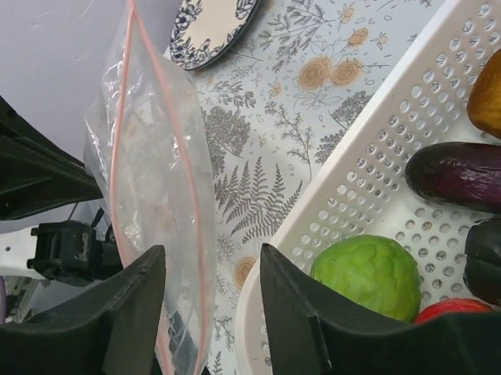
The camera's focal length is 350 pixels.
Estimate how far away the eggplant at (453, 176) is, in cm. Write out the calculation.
True size ~ 4.1 cm
Edges: (452, 202), (455, 142)
Apparent size = sqrt((455 - 452)**2 + (202 - 142)**2) = 60 px
Depth = focal length * true size / apparent size = 350 * 4.1 / 60 = 23.9 cm
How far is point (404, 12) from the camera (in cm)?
32.8
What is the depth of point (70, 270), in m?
0.472
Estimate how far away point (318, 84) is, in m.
0.382
